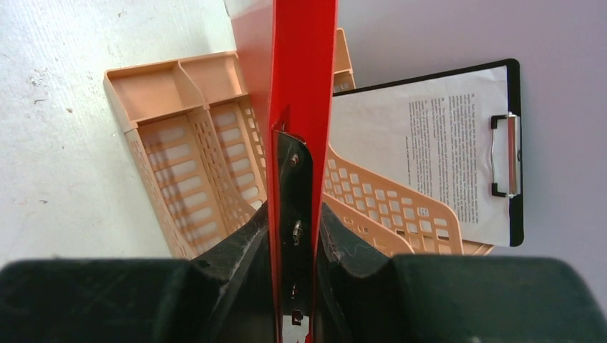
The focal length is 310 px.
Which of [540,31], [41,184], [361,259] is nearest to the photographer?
[361,259]

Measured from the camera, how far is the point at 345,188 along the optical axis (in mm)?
465

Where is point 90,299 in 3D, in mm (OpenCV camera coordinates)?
(-21, 13, 31)

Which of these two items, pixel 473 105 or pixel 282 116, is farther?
pixel 473 105

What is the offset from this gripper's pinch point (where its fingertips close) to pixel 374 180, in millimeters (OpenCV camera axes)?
(99, -6, 261)

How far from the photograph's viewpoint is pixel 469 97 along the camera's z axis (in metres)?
0.372

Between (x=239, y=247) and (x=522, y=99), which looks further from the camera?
(x=522, y=99)

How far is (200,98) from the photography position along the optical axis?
1.187 feet

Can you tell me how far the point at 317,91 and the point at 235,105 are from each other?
0.395m

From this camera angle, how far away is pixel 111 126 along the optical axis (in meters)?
0.379

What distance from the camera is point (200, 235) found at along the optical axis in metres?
0.447

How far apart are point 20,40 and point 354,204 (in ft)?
1.451

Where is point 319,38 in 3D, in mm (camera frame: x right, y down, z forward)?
(5, -38, 88)

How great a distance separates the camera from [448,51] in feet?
1.288

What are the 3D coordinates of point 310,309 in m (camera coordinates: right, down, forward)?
(0.003, 0.047, 0.106)

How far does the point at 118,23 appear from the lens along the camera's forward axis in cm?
37.9

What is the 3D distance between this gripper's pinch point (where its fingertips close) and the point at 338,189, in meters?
0.333

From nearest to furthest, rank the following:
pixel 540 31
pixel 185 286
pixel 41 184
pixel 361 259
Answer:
pixel 185 286
pixel 361 259
pixel 540 31
pixel 41 184

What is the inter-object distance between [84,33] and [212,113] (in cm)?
17.2

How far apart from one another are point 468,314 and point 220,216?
0.458 metres

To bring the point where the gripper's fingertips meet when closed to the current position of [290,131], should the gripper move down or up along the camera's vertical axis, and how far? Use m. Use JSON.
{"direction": "up", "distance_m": 0.031}

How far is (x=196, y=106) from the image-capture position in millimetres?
355

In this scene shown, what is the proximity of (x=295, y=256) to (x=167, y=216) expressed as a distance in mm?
305

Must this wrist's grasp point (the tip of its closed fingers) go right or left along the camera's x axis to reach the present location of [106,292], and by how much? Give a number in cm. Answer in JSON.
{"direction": "left", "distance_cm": 1.7}

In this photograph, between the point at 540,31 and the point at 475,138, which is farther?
the point at 475,138

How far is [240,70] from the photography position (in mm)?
427

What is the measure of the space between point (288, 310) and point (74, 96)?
384 mm
